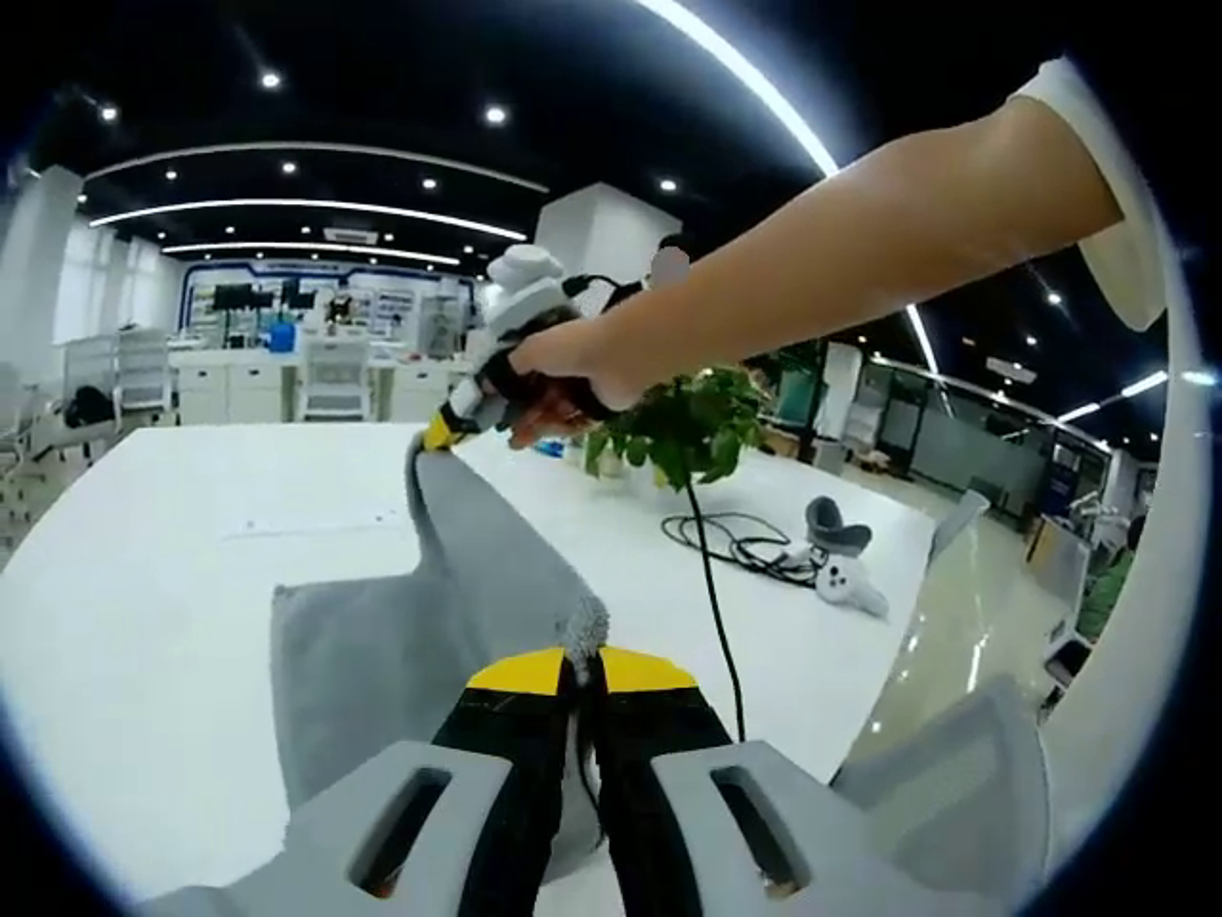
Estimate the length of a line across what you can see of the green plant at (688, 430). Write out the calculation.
True span ≈ 37.2 cm
Edges: (585, 457), (759, 413)
Span in the image = √((759 - 585)² + (457 - 413)²) = 179 px
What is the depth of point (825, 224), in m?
0.164
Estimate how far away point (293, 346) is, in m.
2.543
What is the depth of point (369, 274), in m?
5.031
